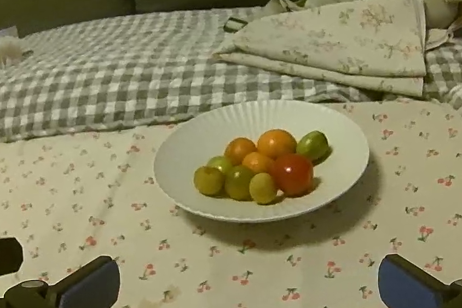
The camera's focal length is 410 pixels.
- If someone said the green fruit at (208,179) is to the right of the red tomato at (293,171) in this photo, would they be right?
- No
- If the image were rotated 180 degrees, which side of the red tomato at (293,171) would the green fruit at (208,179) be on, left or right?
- Right
